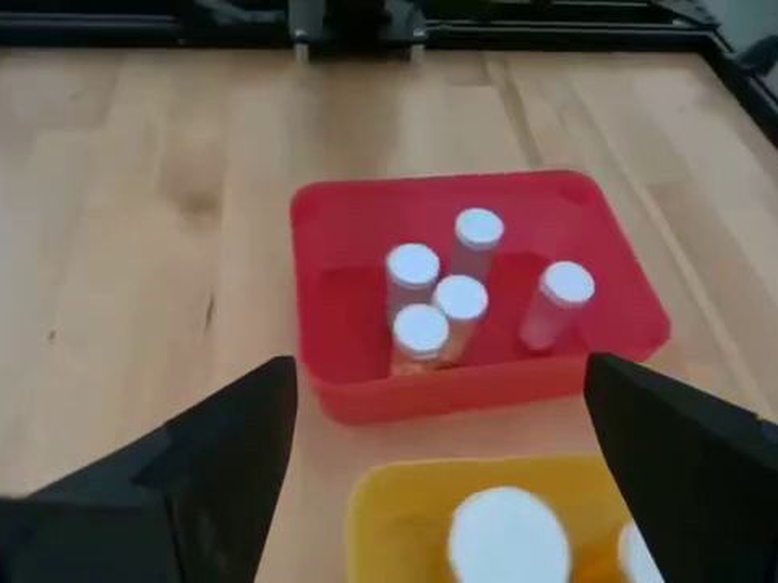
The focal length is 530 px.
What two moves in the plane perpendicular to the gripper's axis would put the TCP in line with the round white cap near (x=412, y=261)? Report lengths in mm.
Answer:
left by 4 millimeters, then down by 26 millimeters
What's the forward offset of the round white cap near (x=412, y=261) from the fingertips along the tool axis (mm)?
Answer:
approx. 170 millimeters
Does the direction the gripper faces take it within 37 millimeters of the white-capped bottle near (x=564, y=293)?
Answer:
no
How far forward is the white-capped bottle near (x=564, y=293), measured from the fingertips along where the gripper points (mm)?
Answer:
approx. 161 millimeters
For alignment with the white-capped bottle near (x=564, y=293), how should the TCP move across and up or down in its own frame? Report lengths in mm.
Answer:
right by 76 millimeters, then down by 41 millimeters
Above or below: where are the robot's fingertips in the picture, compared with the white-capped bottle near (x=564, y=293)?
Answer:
below
